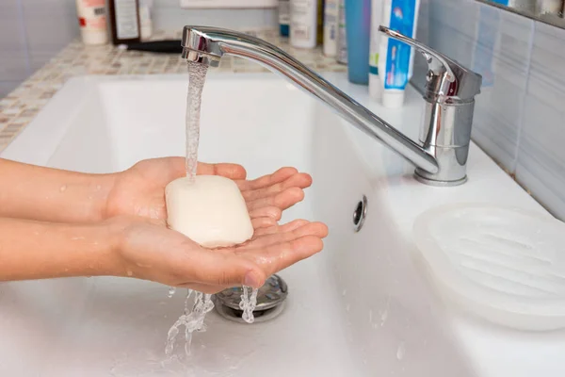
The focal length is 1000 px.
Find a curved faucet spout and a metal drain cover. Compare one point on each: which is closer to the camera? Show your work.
Curved faucet spout: pixel (438, 100), depth ≈ 77.8 cm
Metal drain cover: pixel (264, 300), depth ≈ 89.3 cm
Comparison: 77.8 < 89.3
Closer to the camera: curved faucet spout
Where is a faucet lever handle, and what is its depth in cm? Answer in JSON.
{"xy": [443, 73], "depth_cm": 76.4}
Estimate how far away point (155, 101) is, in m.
1.10
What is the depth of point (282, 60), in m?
0.71
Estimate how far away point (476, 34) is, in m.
0.89
